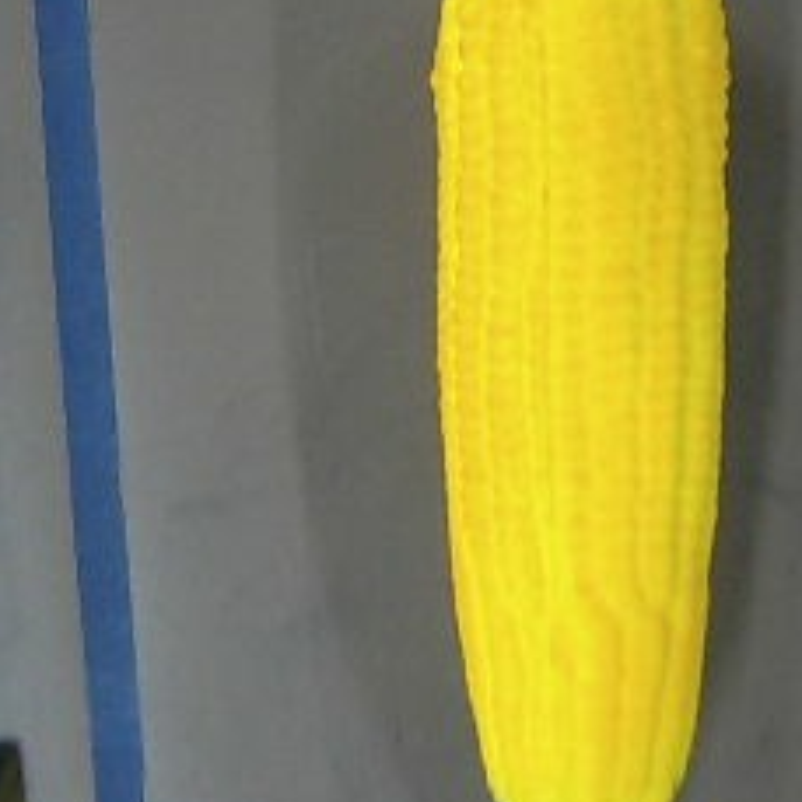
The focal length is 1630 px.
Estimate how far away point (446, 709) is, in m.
0.310
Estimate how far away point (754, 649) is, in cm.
30.9
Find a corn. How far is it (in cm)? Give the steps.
Position in the image: (579, 40)
Endpoints: (443, 422), (719, 422)
Size in pixels = 719 − 443 = 276 px
Physical size ≈ 4.6 cm
Depth = focal length × physical size / size in pixels = 1630 × 4.6 / 276 = 27.2 cm
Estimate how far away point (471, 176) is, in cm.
26.9
